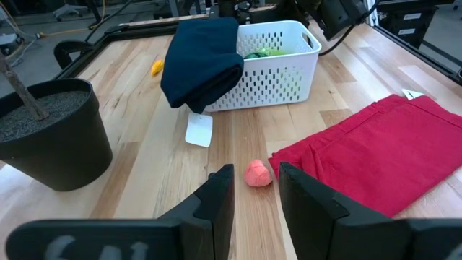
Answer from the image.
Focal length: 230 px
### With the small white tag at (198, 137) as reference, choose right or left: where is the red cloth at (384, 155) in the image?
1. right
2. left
1

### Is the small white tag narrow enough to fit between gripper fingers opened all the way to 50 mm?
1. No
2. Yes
2

